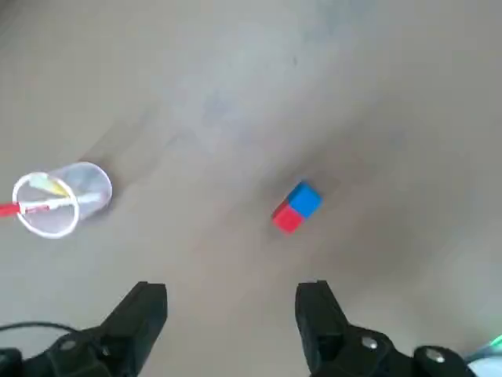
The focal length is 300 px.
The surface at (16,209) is 8.8 cm above the table.
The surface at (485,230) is 0.0 cm above the table.
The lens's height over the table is 45.8 cm.
